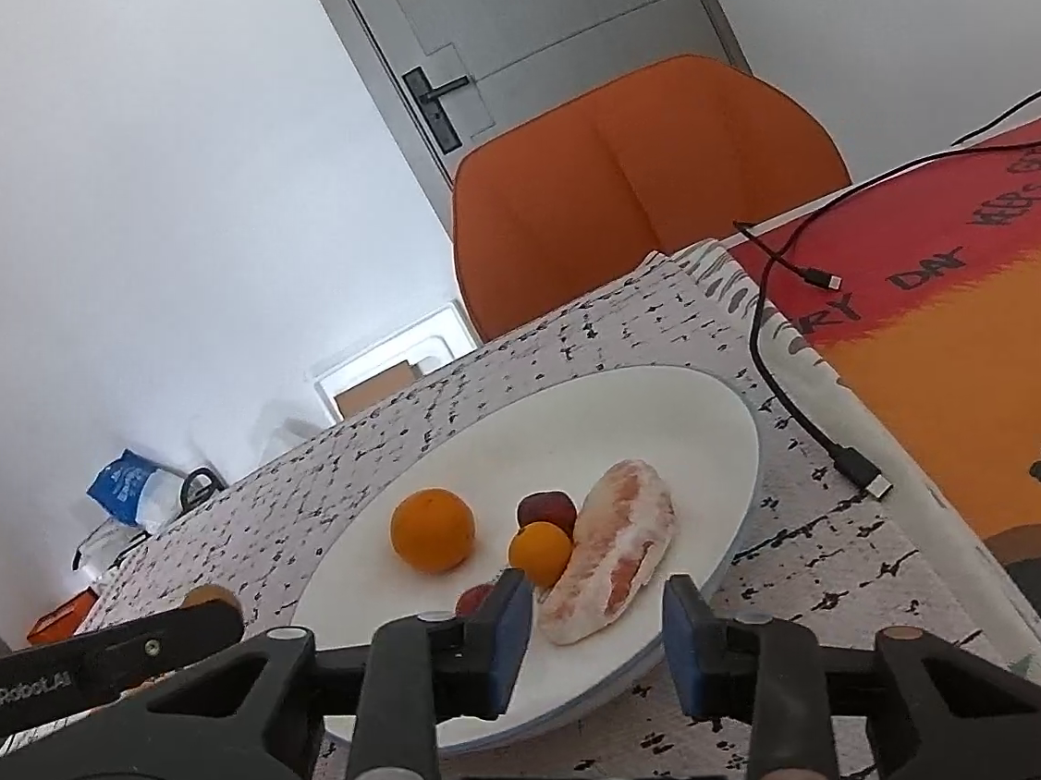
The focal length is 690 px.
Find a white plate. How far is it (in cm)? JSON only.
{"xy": [679, 419], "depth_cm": 28.2}
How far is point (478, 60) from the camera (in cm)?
151.7
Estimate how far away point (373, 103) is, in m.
1.533
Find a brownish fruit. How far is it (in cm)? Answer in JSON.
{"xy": [545, 506], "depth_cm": 27.8}
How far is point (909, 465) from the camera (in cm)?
22.4
